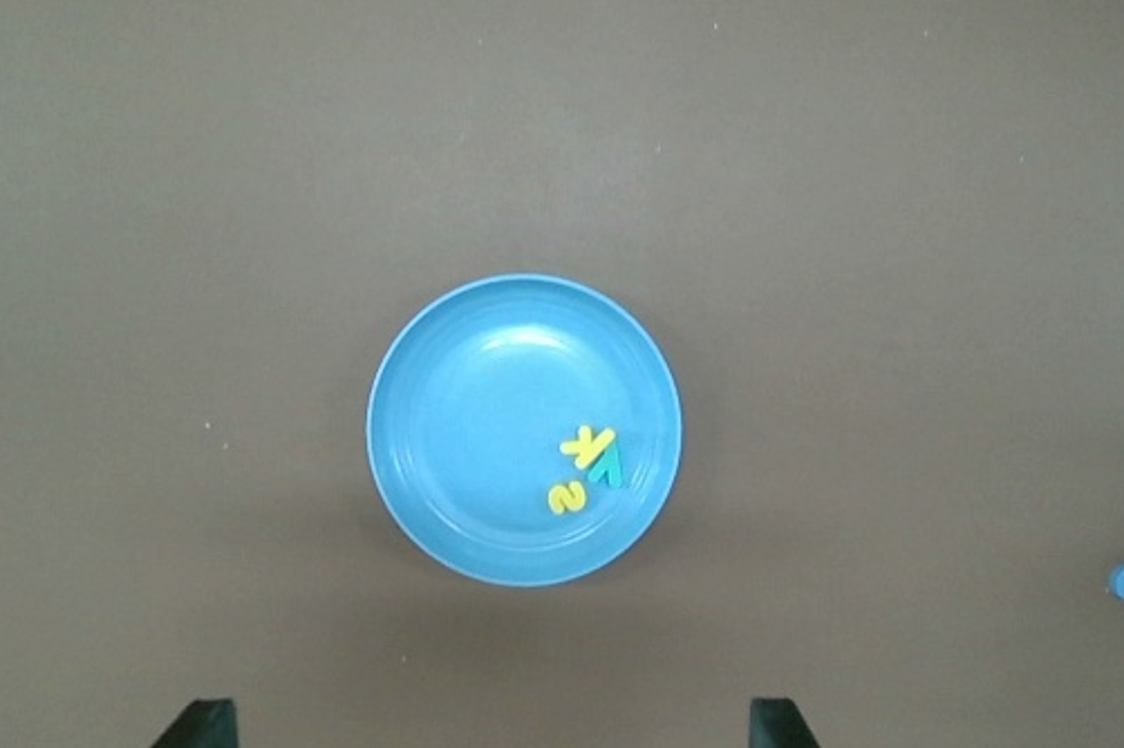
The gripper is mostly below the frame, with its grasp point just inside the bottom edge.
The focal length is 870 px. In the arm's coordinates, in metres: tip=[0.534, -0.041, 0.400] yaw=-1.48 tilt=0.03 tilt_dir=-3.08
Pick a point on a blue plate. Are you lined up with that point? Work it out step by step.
Blue plate: pixel (516, 363)
Where the gripper would land: (536, 414)
Error right in the picture: about -0.012 m
Error up in the picture: about 0.033 m
Picture right, in the arm's axes = (cos(yaw), sin(yaw)) = (cos(-1.48), sin(-1.48)) = (0.091, -0.996)
Picture up, in the arm's axes = (-sin(yaw), cos(yaw)) = (0.996, 0.091)
Move = error right * picture right + error up * picture up = -0.012 * (0.091, -0.996) + 0.033 * (0.996, 0.091) = (0.032, 0.015) m
Target = tip + move = (0.534, -0.041) + (0.032, 0.015) = (0.566, -0.026) m
Length of the move = sqrt(0.032^2 + 0.015^2) = 0.035 m
Lined up (within 0.02 m)? 0.035 >= 0.02, so no
